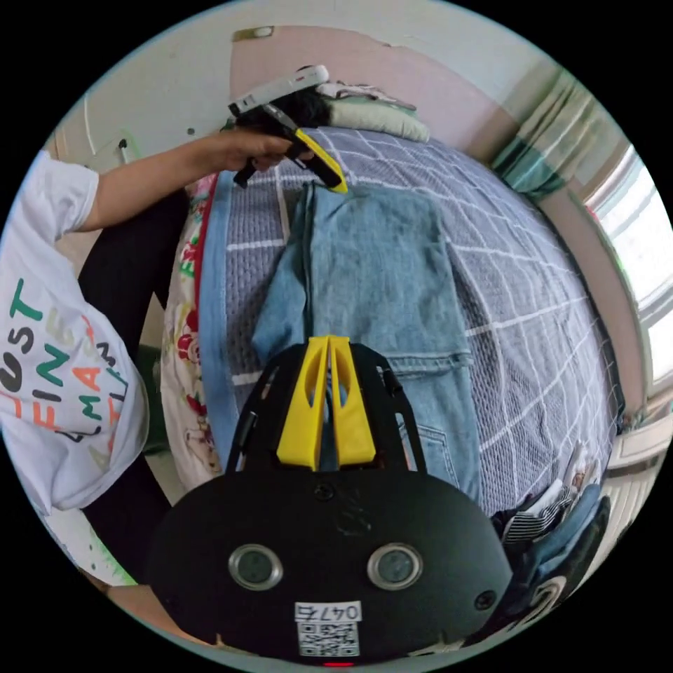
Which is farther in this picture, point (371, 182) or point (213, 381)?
point (371, 182)

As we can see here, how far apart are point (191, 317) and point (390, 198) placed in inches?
13.89

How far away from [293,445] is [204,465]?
0.614ft

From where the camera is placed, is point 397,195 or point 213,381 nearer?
point 213,381

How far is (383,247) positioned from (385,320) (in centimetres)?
11.2

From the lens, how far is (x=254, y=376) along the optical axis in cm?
18.3

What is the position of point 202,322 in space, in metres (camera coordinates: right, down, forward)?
(-0.148, -0.019, 0.184)

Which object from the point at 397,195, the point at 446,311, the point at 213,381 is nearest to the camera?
the point at 213,381

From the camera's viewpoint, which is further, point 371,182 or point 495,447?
point 371,182

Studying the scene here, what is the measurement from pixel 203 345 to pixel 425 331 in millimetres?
253

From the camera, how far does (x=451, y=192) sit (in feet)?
1.304

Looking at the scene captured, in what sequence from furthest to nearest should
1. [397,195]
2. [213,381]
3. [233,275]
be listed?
[397,195] → [233,275] → [213,381]

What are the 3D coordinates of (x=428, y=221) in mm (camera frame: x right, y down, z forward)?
(158, -208, 288)

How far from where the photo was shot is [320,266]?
0.216 meters

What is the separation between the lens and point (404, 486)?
4.5 cm

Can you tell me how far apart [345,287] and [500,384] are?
285 mm

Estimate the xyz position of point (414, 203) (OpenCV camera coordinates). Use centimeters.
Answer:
(13.7, -24.8, 29.1)

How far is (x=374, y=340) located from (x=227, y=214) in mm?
279

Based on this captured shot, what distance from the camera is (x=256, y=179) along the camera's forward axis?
264mm

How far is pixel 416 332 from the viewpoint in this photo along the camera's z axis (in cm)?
22.2

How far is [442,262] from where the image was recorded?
0.885 feet

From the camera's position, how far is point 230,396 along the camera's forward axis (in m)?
0.172

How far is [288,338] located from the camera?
18.6cm
